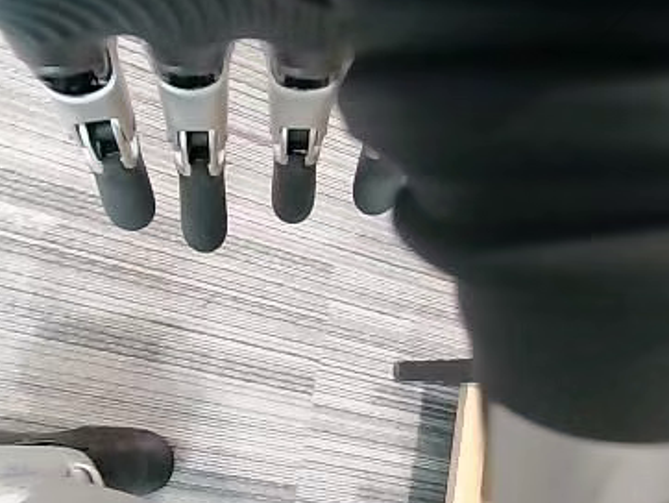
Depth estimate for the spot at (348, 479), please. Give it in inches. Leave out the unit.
23.3
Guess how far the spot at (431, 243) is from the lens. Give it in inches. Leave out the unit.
2.6
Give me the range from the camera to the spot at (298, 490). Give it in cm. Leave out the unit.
56.4
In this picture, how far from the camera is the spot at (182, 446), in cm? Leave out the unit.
51.8
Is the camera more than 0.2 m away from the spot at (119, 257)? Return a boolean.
True
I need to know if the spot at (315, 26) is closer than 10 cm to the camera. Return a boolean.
True
